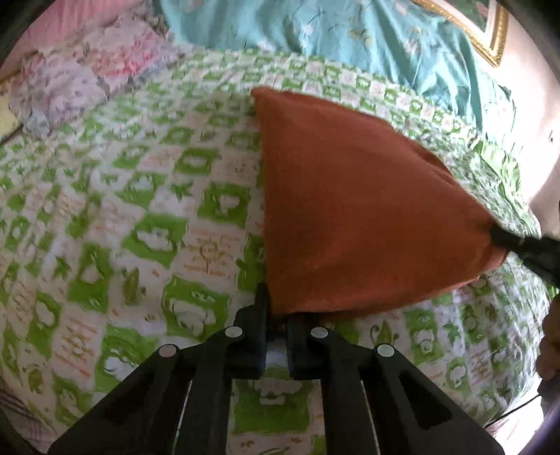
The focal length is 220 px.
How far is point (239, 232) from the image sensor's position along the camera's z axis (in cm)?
15.2

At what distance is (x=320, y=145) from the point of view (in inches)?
6.40

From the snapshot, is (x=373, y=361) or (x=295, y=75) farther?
(x=295, y=75)

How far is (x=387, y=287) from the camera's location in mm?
121

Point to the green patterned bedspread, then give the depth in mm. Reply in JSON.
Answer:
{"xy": [140, 209], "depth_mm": 145}

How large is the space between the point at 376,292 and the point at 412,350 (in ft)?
0.188

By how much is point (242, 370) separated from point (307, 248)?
7.6 centimetres

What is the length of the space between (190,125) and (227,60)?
0.299 m

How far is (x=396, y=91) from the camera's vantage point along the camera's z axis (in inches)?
15.64

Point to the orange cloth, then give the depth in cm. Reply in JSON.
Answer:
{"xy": [350, 209], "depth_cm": 13.6}

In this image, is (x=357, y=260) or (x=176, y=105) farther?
(x=176, y=105)

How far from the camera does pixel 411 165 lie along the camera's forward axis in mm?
184

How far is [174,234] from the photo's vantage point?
0.458ft

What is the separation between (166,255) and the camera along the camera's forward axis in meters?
0.128

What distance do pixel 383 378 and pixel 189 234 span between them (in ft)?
0.455

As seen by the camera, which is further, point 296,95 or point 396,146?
point 296,95

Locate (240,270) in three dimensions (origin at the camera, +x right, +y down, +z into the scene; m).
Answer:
(-0.022, 0.021, 0.134)

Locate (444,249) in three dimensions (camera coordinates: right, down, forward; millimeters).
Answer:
(135, 10, 135)

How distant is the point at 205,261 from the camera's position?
0.132m
